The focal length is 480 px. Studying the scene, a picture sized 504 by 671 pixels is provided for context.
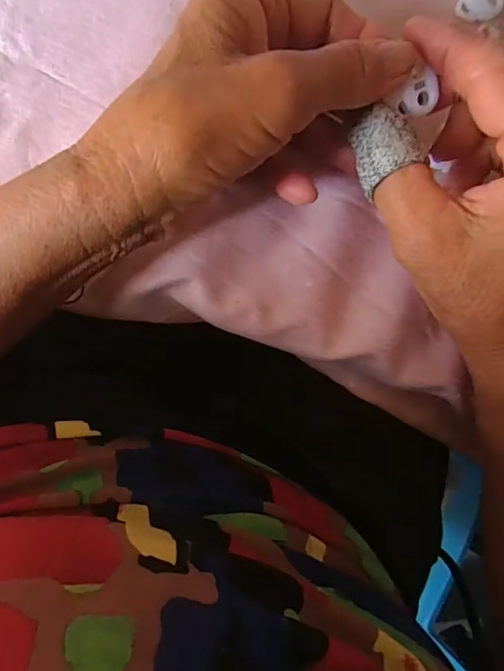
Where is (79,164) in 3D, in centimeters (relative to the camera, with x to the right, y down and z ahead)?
(-5.6, -5.5, 15.2)

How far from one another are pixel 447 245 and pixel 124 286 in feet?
0.48

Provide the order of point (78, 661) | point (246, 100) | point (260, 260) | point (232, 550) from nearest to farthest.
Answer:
1. point (78, 661)
2. point (246, 100)
3. point (232, 550)
4. point (260, 260)

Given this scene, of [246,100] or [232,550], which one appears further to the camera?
[232,550]

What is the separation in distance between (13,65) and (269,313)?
16.7cm

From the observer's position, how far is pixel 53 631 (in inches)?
4.89

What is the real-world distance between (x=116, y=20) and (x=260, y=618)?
0.834 feet

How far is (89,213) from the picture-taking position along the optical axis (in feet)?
0.52

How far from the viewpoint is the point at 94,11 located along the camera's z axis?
0.716 feet

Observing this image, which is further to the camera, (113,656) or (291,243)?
(291,243)

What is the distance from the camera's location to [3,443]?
7.63 inches

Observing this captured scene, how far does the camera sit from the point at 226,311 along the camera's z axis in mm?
238

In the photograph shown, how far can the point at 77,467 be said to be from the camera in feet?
0.64

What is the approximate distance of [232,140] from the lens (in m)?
0.15

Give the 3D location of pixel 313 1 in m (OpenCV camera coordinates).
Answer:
(0.022, -0.126, 0.184)

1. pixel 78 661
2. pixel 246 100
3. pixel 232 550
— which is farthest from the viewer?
pixel 232 550

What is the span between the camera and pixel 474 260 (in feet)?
0.61

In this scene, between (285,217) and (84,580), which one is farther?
(285,217)

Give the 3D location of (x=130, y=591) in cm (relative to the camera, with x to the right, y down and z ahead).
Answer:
(-3.6, 7.7, 14.0)

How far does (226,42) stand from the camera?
0.530ft

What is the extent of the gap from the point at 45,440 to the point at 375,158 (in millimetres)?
176

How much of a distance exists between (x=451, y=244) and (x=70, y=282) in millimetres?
149
